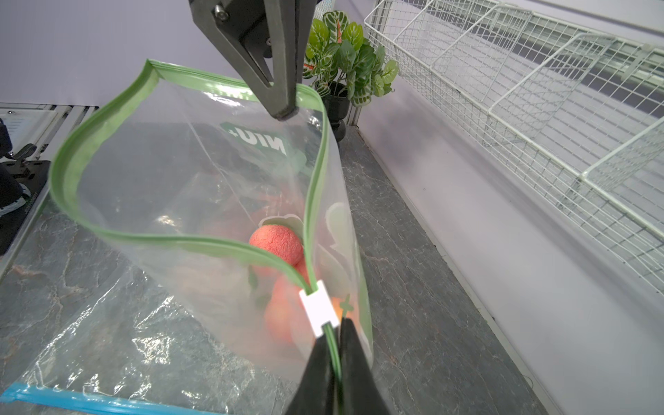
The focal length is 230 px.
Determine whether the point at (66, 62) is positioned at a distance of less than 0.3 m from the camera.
no

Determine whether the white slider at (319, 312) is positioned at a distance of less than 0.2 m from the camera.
yes

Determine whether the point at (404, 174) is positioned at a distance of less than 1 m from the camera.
yes

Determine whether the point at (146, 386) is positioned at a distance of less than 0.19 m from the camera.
no

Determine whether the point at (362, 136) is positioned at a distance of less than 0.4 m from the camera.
no

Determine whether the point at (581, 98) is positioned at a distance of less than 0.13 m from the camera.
no

